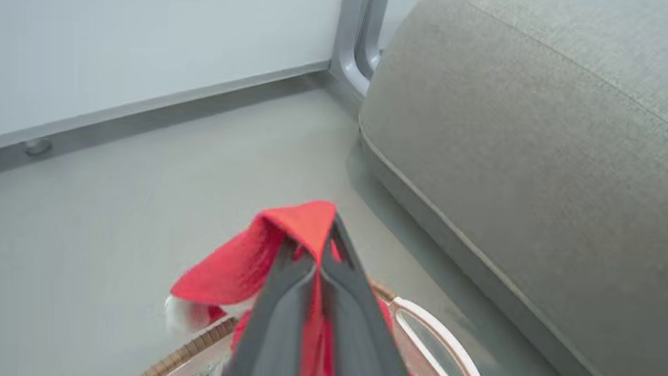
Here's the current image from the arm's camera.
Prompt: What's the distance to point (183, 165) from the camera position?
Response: roughly 610 millimetres

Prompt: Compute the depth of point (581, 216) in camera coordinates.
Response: roughly 336 millimetres

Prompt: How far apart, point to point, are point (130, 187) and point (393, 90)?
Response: roughly 445 millimetres

